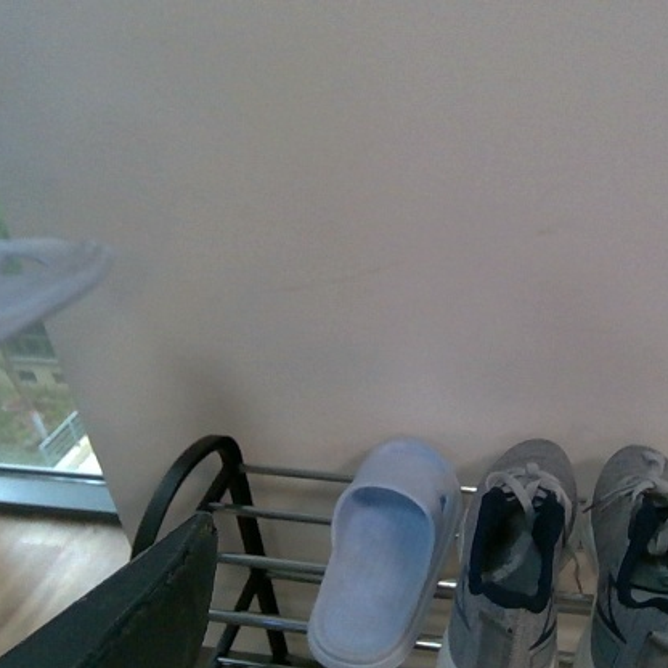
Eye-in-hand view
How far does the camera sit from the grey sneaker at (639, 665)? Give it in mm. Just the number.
388

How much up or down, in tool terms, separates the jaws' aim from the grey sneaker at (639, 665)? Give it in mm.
down 268

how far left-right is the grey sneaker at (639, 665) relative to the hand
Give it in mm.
right 119

